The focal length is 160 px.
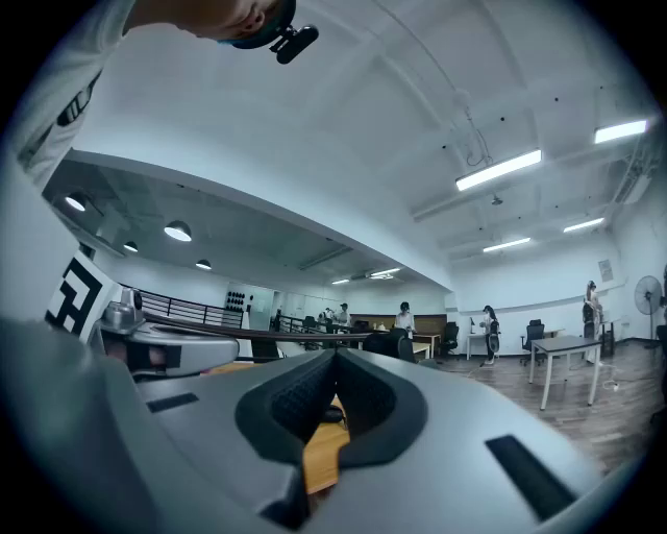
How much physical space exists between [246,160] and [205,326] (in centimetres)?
154.9

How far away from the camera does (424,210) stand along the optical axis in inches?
107.42

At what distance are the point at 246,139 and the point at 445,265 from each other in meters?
4.857

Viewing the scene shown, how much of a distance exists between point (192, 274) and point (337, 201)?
5.748m

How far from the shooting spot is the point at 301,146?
1.694 meters

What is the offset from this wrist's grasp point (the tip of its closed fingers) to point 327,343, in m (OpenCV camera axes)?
(-0.075, 0.707, 1.426)

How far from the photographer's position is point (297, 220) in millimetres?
1596

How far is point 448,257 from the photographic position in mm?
3928

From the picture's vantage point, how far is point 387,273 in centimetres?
504.5

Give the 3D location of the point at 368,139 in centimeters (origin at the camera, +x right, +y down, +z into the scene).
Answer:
(46.6, -186.6, 184.9)

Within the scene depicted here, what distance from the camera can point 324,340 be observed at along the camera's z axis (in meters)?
1.458

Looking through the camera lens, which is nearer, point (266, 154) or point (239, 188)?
point (239, 188)

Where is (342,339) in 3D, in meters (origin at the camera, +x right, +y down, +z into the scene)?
(0.069, 0.731, 1.571)

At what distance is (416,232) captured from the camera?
9.894ft

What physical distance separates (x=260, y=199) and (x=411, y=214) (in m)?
2.889

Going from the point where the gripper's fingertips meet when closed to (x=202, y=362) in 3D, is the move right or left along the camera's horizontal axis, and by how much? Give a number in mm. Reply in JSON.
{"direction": "left", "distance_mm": 103}

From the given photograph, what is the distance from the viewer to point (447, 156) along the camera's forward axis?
1.788 meters

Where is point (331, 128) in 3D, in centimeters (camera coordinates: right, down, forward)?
(-5.3, -196.1, 175.9)

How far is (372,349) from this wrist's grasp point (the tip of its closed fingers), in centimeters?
109.4

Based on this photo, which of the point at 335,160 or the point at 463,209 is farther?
the point at 463,209

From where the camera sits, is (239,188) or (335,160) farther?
(335,160)

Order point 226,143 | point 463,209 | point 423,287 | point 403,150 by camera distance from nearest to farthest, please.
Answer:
point 226,143, point 403,150, point 463,209, point 423,287

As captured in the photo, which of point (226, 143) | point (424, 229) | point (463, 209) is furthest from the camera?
point (424, 229)

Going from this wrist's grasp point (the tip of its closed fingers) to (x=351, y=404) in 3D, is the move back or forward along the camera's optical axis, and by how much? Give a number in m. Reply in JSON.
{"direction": "back", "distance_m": 0.030}

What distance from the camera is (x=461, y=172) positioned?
194.7 centimetres

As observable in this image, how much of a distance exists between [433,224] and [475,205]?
966 millimetres

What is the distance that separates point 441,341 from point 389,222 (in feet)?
12.511
